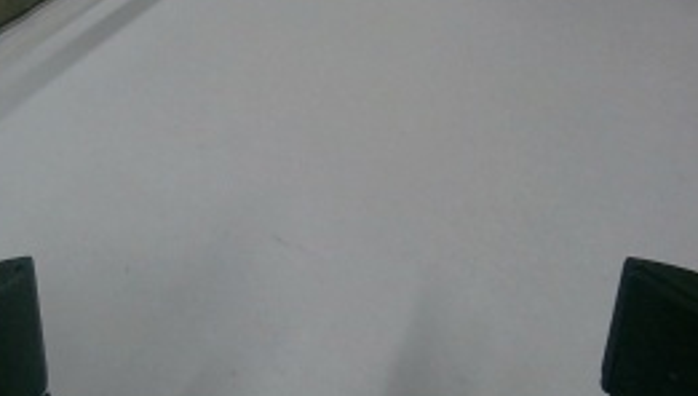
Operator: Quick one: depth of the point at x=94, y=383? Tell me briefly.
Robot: The range from the camera to the point at x=94, y=383 is 12.3 cm.
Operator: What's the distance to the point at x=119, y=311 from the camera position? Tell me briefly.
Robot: In this image, the depth of the point at x=119, y=311 is roughly 13.7 cm.
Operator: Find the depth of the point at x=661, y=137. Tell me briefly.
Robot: The point at x=661, y=137 appears at a camera distance of 24.0 cm.
